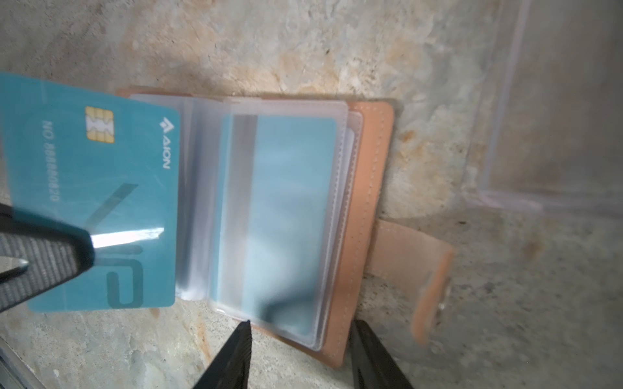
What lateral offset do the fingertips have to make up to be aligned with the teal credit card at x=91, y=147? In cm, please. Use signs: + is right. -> -8.3
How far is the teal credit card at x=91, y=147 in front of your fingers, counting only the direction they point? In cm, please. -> 2.3
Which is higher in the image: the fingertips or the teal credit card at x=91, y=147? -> the teal credit card at x=91, y=147
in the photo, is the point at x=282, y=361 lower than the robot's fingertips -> yes
